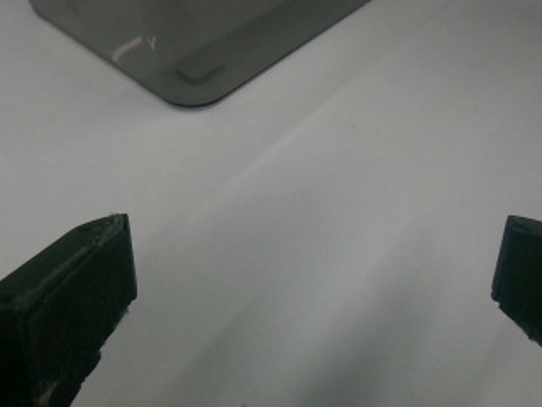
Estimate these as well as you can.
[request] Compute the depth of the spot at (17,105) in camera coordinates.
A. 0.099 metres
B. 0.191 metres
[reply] B
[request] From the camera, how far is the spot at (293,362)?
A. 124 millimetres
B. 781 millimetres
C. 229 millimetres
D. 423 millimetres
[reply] A
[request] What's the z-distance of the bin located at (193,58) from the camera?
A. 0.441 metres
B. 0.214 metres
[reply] B
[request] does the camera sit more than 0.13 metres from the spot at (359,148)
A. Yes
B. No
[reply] A
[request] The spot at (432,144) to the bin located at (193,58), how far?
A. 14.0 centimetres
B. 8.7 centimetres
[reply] A
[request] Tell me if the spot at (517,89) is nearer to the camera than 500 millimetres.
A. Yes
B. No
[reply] A
